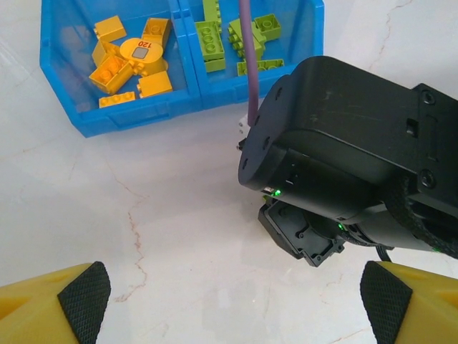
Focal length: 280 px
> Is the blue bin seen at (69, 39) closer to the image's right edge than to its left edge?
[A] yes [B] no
[B] no
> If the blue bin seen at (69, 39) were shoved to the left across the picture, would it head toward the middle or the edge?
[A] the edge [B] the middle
[A] the edge
